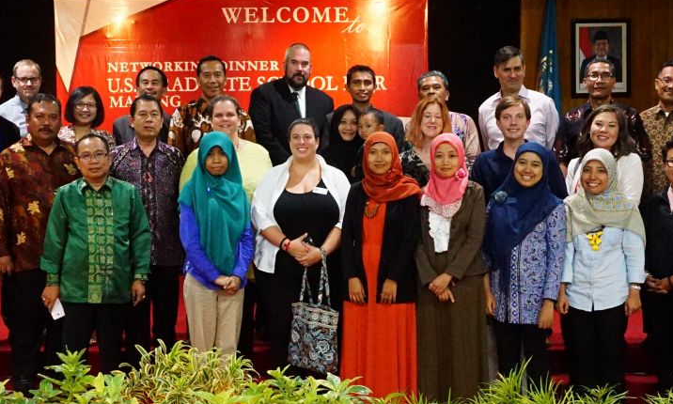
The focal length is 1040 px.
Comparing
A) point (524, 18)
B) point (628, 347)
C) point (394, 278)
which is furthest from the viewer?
point (524, 18)

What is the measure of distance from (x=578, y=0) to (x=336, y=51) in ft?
6.73

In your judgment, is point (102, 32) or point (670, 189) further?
point (102, 32)

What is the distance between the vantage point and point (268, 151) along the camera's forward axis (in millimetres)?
5388

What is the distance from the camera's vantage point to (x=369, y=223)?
4.48m

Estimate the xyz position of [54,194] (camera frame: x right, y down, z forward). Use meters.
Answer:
(-1.26, -0.03, 4.64)

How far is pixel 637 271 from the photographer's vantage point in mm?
4474

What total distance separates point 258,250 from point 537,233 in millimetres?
1224

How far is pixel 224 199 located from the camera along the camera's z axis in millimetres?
4542

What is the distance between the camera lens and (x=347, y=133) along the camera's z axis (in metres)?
5.19

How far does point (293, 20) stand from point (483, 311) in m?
5.21

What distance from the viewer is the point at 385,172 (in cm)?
437

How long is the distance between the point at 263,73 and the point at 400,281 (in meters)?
5.04

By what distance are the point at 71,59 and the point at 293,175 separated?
500cm

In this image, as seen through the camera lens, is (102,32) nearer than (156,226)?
No

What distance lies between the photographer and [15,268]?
15.0 ft

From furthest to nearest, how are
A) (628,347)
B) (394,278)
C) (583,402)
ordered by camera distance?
(628,347)
(394,278)
(583,402)

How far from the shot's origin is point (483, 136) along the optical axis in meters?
5.63

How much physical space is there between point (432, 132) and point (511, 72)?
2.47 ft

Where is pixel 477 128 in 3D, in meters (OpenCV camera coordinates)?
(0.82, -0.42, 6.14)

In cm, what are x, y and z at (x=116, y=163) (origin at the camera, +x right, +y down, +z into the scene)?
(-102, -17, 481)

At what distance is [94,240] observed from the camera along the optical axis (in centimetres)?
442

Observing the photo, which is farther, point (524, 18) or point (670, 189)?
point (524, 18)
